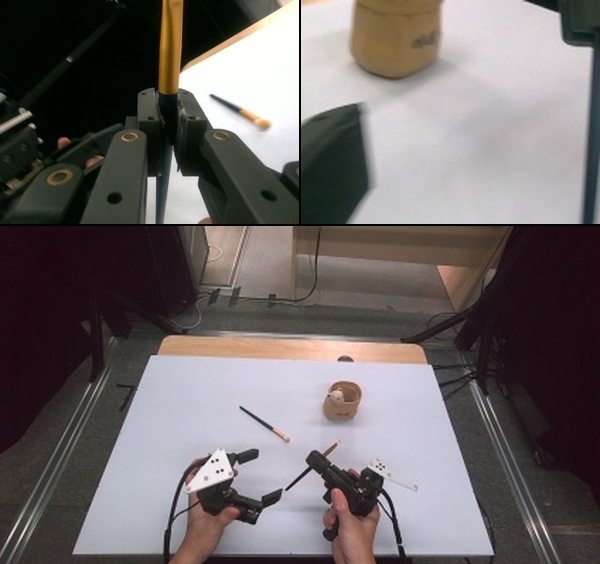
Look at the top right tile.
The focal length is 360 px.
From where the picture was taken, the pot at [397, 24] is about 309 mm away.
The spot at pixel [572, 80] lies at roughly 362 mm from the camera.
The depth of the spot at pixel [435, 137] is 275 mm.
